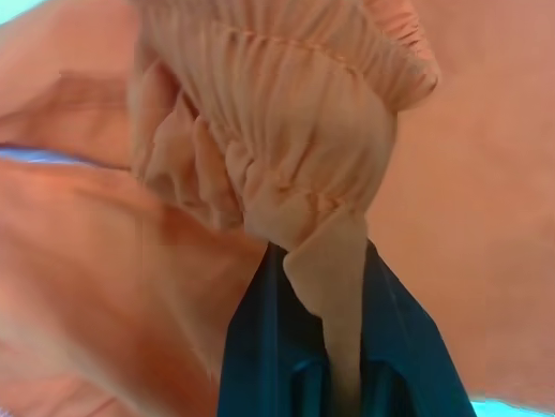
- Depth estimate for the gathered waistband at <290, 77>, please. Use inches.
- ~2.4 in
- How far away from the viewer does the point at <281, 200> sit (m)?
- ~0.062 m
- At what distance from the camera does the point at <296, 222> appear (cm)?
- ~6.2 cm
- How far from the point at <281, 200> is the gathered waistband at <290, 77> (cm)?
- ~1.8 cm
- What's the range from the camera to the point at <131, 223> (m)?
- ~0.099 m
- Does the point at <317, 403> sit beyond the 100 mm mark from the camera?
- no
